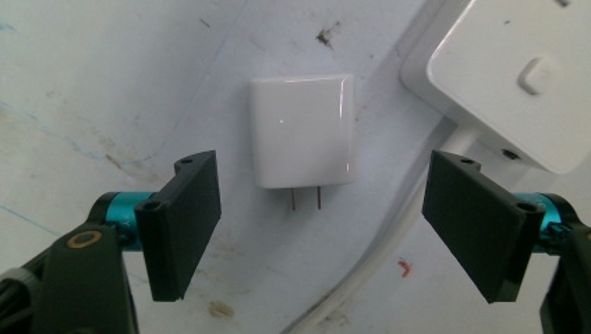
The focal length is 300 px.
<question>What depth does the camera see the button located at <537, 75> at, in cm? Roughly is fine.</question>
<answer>12 centimeters.</answer>
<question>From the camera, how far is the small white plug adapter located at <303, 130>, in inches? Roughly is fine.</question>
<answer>I'd say 6 inches.</answer>
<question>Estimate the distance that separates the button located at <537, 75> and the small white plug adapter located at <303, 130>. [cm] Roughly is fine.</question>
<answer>~10 centimeters</answer>
